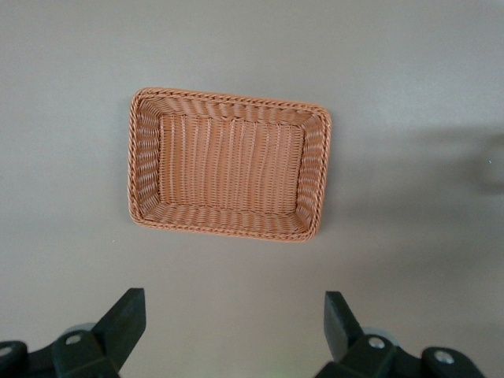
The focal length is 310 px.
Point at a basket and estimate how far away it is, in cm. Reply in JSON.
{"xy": [224, 164], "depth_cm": 59.0}
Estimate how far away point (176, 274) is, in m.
0.63
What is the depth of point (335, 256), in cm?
62.5
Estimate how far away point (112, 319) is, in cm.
12.1
